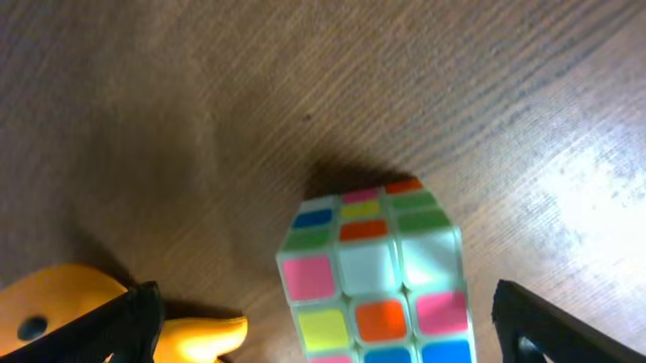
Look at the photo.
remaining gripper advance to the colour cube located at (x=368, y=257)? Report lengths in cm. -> approximately 0.9cm
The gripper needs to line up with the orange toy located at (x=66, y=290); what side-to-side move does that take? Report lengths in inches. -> left 4.1in
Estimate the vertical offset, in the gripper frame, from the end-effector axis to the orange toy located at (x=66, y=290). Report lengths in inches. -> down 1.0in
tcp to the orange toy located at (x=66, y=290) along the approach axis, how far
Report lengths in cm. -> approximately 3.0cm
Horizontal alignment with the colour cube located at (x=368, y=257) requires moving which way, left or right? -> right
